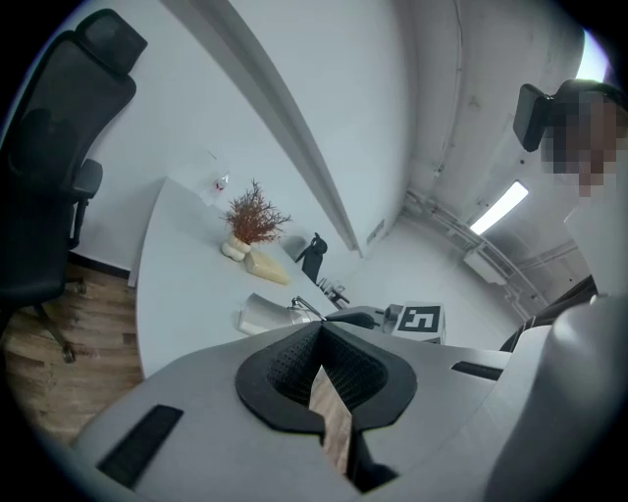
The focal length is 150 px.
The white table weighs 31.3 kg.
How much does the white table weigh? The white table weighs 31.3 kg.
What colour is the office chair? The office chair is black.
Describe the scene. A wide fisheye view shows a room with a white table holding a reddish-brown branching plant and several other objects. A black office chair stands on the left, and a person wearing a dark headset is at the upper right. A grey gripper with a black-rimmed opening fills the bottom of the view.
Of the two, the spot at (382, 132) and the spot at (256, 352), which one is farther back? The spot at (382, 132), it's more distant.
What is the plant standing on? It is standing on a white table.
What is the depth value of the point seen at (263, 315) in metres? Approximately 0.36 meters.
